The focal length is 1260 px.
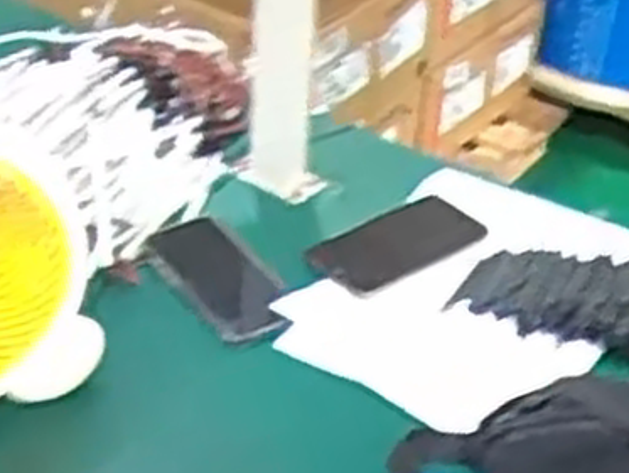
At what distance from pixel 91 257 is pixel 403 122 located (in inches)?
47.47

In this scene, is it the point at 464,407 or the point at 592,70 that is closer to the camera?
the point at 464,407

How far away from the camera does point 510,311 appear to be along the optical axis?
100.1 centimetres

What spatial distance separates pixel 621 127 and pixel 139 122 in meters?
1.498

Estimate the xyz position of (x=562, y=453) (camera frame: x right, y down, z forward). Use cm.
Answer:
(16.1, 14.1, 82.2)

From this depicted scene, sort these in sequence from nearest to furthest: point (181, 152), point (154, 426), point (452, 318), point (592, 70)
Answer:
1. point (154, 426)
2. point (452, 318)
3. point (181, 152)
4. point (592, 70)

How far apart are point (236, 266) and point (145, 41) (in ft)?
0.992

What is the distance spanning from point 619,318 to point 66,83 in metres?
0.527

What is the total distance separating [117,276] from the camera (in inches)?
39.33

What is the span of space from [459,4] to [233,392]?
1364mm

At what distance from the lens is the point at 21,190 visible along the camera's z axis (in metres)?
0.844

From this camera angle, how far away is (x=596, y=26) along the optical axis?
7.956 feet

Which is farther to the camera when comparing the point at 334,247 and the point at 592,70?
the point at 592,70

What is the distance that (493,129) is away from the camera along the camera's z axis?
2.450m

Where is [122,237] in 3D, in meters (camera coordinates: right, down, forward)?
(-0.160, 0.001, 1.039)

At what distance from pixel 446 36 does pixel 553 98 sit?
1.371ft

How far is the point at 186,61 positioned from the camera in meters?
1.249

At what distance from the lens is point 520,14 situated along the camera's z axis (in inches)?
92.05

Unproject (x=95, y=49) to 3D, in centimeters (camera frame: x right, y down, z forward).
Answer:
(-20.6, -17.5, 117.9)

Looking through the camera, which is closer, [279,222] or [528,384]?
[528,384]

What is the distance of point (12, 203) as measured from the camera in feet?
2.765

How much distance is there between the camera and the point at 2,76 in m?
1.167

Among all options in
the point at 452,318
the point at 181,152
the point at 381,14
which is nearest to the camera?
the point at 452,318
